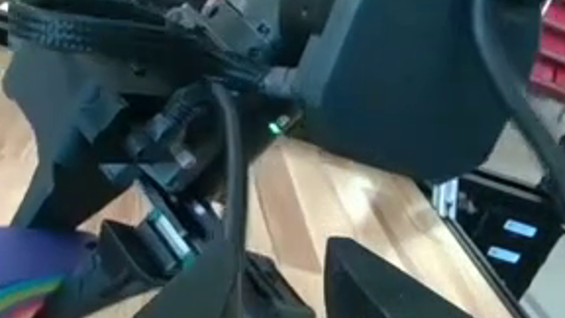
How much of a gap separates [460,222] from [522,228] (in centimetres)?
8.6

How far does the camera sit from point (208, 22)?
0.799 ft

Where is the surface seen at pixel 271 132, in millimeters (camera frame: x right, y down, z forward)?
(-5, -10, 246)

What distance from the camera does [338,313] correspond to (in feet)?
0.313

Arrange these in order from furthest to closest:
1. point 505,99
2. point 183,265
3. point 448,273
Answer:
point 448,273 → point 183,265 → point 505,99

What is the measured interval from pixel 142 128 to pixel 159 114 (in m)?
0.011

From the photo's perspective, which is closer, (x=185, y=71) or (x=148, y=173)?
(x=185, y=71)

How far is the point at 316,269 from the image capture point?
509 millimetres

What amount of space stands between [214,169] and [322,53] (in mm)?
88

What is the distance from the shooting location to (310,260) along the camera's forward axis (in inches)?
20.39

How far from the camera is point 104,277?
0.248m

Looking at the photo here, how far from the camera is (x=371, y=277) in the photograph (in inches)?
3.51

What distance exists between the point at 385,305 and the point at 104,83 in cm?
16.8

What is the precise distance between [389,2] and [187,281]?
0.105m

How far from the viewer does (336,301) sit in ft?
0.318

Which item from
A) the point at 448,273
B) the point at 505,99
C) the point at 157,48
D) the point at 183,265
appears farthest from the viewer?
the point at 448,273

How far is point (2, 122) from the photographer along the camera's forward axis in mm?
526

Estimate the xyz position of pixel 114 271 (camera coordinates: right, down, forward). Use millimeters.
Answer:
(-66, 44, 243)

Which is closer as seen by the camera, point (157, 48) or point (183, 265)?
point (157, 48)

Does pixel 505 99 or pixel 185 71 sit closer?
pixel 505 99

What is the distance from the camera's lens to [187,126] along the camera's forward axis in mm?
230

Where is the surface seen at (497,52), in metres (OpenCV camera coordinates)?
(0.056, -0.028, 0.171)
